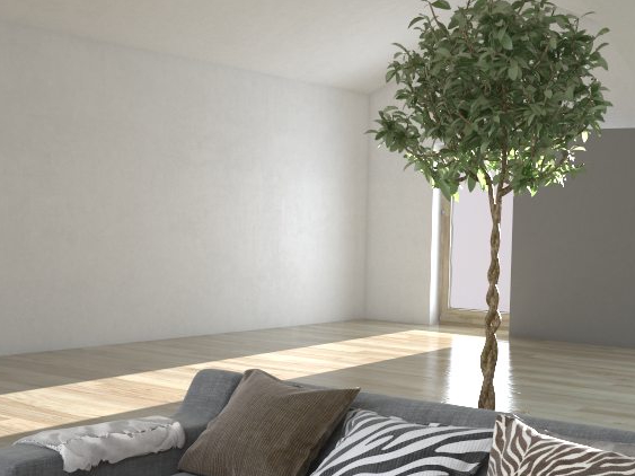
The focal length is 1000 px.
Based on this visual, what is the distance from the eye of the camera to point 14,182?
8.95 meters

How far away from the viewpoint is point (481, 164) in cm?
342

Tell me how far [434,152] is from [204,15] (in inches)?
261

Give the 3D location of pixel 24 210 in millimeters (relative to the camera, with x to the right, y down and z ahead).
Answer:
(-2452, -220, 9022)

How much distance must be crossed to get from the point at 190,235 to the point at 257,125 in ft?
4.91

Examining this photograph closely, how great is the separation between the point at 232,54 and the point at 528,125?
7846 mm

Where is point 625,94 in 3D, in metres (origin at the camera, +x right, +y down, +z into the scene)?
(3.21, -1.52, 10.25)

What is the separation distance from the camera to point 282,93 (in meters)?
11.3

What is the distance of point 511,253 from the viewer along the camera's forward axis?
10802mm

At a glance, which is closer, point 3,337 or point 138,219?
point 3,337

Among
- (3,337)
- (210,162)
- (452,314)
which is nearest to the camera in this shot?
(3,337)

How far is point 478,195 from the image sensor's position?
460 inches

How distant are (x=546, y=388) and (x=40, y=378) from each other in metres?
3.73

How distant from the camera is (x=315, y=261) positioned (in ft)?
38.8

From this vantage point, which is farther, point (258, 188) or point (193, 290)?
point (258, 188)

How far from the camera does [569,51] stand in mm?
3284

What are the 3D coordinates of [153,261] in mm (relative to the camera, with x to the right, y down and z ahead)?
(-1557, 234, 10058)

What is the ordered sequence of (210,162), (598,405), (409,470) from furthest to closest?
1. (210,162)
2. (598,405)
3. (409,470)

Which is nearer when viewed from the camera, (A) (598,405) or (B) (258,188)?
(A) (598,405)

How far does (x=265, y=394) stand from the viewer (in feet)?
10.3

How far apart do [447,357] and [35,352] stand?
3586mm

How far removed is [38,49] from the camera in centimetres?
910

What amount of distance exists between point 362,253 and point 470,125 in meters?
9.46
